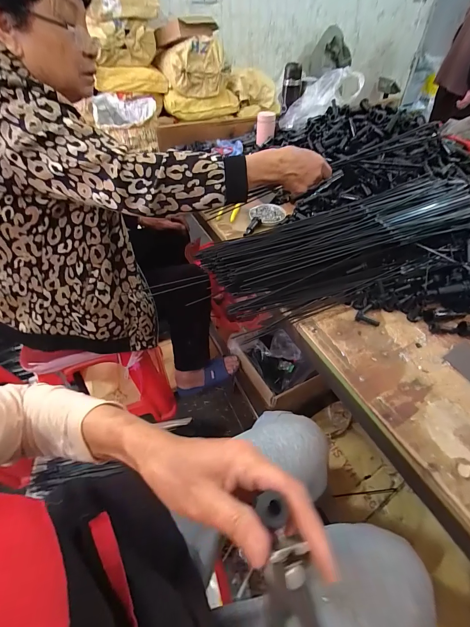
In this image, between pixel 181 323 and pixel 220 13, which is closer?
pixel 181 323

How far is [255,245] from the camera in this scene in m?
0.694

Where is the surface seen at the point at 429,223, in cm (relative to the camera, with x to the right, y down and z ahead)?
(36.6, -16.9, 55.1)

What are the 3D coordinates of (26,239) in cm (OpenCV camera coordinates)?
(-41.4, -14.7, 58.8)

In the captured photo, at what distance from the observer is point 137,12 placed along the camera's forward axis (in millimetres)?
1648

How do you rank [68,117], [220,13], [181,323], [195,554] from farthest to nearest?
1. [220,13]
2. [181,323]
3. [68,117]
4. [195,554]

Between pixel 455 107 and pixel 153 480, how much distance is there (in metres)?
2.719

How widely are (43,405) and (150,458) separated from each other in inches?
6.63

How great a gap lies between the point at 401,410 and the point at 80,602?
16.94 inches

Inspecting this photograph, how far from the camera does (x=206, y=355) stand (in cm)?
97.9

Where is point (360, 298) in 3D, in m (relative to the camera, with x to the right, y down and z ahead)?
(0.218, -0.027, 0.510)

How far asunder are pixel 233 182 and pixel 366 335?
35.4 cm

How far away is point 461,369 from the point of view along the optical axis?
0.422 metres

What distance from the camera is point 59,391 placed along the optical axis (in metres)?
0.343

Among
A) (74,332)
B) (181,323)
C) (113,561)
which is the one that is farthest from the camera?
(181,323)

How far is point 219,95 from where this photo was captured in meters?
1.838

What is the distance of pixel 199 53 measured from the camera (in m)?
1.700

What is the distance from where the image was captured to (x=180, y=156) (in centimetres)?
49.3

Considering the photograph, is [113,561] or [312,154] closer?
[113,561]

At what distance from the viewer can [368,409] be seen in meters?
0.392

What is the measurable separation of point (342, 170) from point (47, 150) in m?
0.670

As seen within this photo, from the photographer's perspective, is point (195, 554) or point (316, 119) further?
point (316, 119)

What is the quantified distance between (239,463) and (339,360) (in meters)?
0.285
